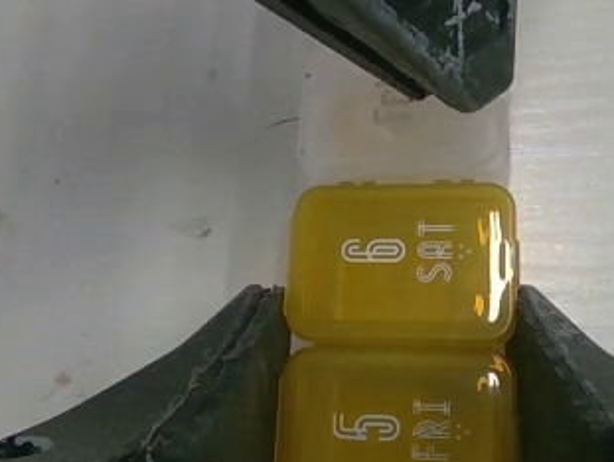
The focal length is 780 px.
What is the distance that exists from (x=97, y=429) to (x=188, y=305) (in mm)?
84

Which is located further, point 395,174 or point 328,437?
point 395,174

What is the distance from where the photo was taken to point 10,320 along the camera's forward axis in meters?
0.177

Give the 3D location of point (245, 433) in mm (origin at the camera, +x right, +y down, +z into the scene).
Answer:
(-8, 29, 112)

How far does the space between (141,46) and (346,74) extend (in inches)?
2.01

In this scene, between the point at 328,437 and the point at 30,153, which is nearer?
the point at 328,437

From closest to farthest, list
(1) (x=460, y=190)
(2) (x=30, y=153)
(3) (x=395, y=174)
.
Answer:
(1) (x=460, y=190) → (3) (x=395, y=174) → (2) (x=30, y=153)

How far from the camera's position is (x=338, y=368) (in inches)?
5.21

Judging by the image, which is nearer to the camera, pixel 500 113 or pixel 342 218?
pixel 342 218

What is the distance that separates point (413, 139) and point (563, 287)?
0.042 m

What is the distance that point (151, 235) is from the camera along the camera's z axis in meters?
0.174

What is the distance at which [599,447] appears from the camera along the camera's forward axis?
74mm

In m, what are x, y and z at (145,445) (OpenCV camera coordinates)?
(-0.016, 0.021, 0.078)

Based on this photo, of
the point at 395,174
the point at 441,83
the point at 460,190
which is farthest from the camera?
the point at 395,174

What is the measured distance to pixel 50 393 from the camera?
17.0 centimetres

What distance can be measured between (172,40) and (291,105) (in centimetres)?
3.4

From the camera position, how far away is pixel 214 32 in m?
0.183

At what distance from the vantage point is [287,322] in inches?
5.49

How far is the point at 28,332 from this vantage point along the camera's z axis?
175mm

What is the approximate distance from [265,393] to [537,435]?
0.043 metres

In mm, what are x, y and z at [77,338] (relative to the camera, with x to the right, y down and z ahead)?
(-48, 23, 172)

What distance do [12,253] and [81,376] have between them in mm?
33

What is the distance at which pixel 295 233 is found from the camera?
0.141 metres
